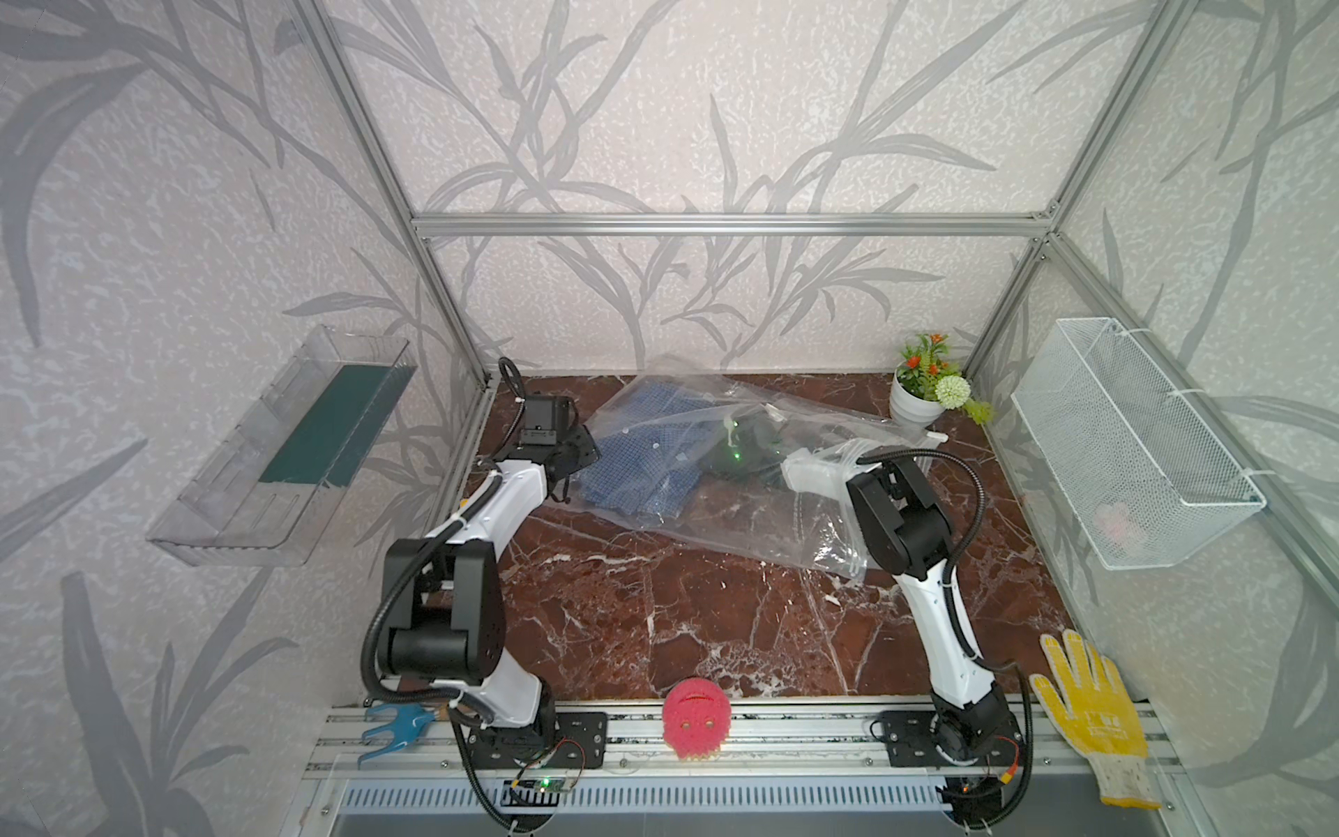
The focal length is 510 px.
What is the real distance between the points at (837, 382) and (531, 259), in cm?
72.8
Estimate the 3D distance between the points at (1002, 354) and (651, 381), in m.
0.800
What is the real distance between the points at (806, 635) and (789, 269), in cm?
69.9
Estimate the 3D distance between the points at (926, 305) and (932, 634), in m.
0.749
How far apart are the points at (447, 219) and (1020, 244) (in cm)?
110.3
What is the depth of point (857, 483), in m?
0.620
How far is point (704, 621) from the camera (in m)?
0.863
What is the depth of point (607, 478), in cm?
100.2
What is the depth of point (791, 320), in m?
1.160
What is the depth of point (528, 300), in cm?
110.7
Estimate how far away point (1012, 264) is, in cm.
104.6
